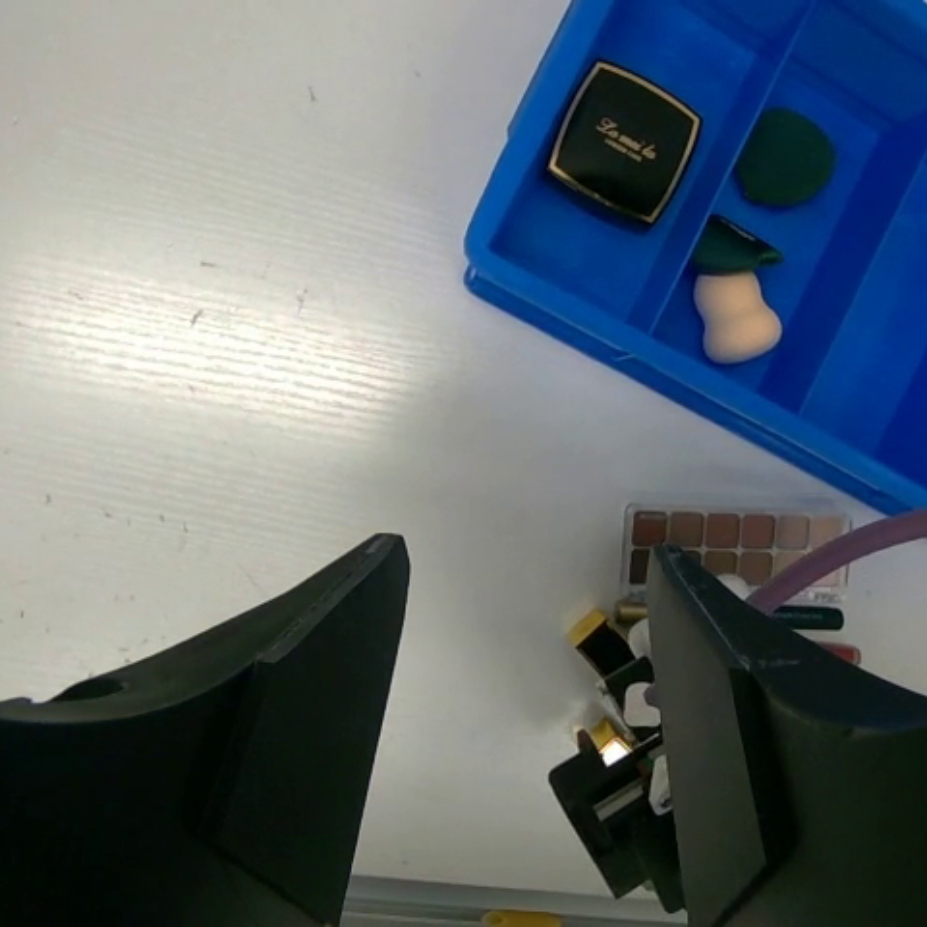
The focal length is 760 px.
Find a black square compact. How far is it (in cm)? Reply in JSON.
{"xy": [624, 141], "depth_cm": 36.9}
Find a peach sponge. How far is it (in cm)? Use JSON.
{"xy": [736, 319], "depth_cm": 37.3}
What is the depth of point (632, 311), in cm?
39.6
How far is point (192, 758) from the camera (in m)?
0.065
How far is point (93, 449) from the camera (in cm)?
35.9
